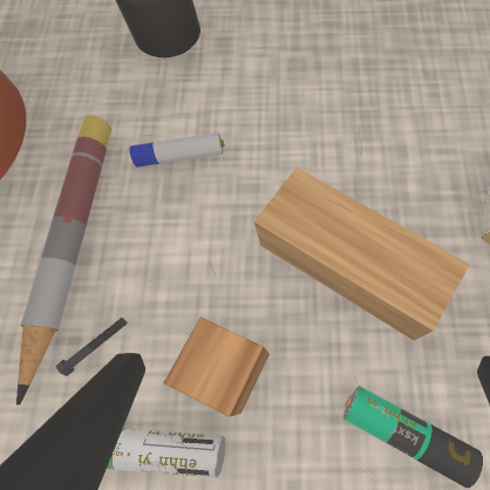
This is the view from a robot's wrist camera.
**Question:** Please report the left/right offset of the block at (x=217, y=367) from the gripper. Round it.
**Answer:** Roughly 3 centimetres to the left.

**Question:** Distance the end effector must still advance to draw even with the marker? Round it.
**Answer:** Roughly 6 centimetres ahead of the tips.

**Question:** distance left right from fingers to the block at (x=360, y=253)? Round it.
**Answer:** I'd say 2 centimetres to the right.

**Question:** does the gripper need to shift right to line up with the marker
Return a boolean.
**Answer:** false

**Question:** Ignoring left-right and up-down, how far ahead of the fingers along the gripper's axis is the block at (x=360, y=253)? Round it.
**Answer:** About 5 centimetres along the axis.

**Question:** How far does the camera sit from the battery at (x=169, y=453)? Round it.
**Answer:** Maybe 13 centimetres.

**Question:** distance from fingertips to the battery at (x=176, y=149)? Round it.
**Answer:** Roughly 13 centimetres.

